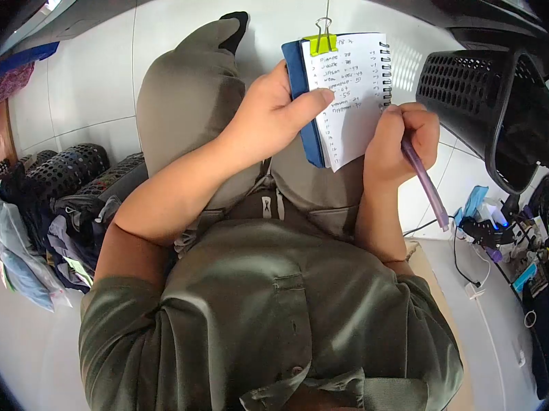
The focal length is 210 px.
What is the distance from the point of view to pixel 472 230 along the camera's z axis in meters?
0.729

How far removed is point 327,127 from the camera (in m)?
0.184

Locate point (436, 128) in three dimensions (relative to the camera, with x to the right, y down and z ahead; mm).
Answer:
(136, -67, 131)

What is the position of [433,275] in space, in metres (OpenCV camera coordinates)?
(0.698, 0.304, 0.694)

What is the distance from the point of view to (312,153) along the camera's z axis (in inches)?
8.12

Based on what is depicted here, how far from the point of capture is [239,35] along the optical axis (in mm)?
403

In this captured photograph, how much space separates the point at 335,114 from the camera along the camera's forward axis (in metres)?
0.178

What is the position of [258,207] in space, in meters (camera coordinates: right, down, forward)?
(-0.023, 0.003, 0.294)

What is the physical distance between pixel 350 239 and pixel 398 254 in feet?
0.274

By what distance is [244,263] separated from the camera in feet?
0.610

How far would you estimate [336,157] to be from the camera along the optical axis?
0.204m

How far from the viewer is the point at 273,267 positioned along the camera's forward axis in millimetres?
194

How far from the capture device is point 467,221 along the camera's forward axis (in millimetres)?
743
